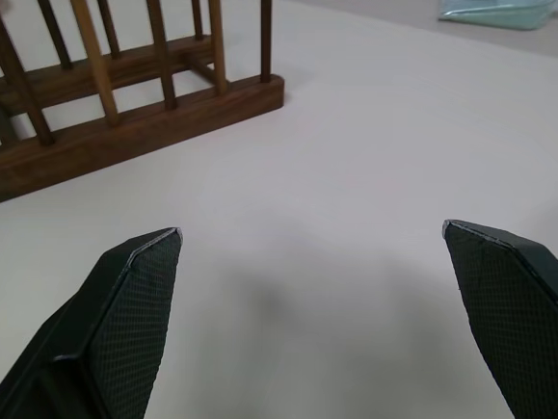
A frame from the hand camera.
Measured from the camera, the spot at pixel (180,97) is 26.1 centimeters away.
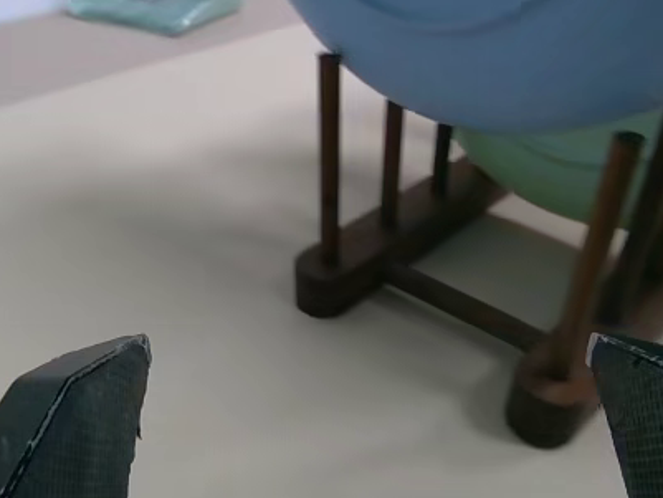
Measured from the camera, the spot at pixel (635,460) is 9.0 centimeters away.
